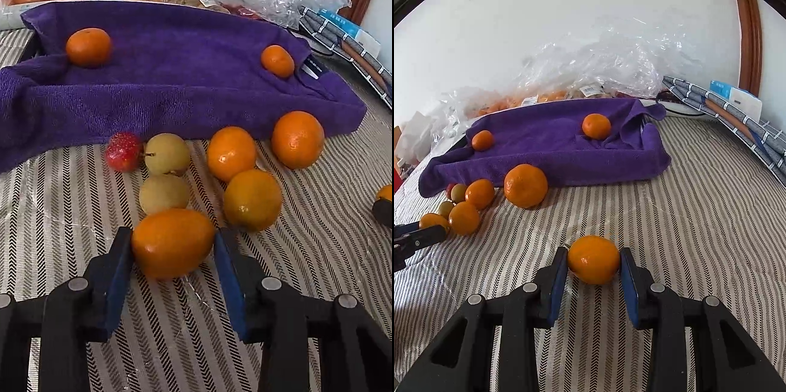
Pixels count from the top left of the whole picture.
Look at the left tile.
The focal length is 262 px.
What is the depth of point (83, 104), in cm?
14.5
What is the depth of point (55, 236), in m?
0.12
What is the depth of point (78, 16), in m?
0.26
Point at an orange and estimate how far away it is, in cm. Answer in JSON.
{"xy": [172, 242], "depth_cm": 10.3}
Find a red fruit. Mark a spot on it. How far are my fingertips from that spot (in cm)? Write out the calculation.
Where the fingertips would meet: pixel (173, 236), depth: about 13.1 cm
Red fruit: pixel (125, 151), depth: about 14.3 cm
Forward = object depth - fingertip depth = 14.3 - 13.1 = 1.2 cm
Right of the fingertips: about -2.7 cm
Down from the fingertips: about -4.4 cm
Distance = sqrt(forward^2 + right^2 + down^2) = sqrt(1.2^2 + (-2.7)^2 + (-4.4)^2) = 5.3 cm
